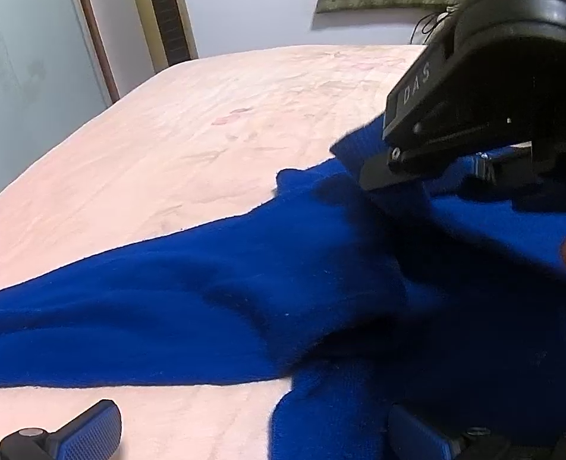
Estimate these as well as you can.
Input: How far back from the lens is the soft blue knit sweater at (200, 294)?
Output: The camera is separated from the soft blue knit sweater at (200, 294) by 22.9 centimetres.
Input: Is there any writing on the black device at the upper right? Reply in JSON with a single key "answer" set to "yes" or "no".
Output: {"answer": "yes"}
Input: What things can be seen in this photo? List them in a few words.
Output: Blue garment, pale pink bedspread, black robot gripper parts, wall, cables
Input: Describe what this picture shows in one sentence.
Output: A blue garment lies spread on a pale pink, bed-like surface in a room, with black mechanical parts reaching into view from the right.
Input: Range to the surface at (100, 189)?
Output: The scene depth at the surface at (100, 189) is 38.2 centimetres.
Input: Find the distance between the surface at (354, 11) and the camera.
Output: Relative to the camera, the surface at (354, 11) sits at a depth of 132.6 centimetres.
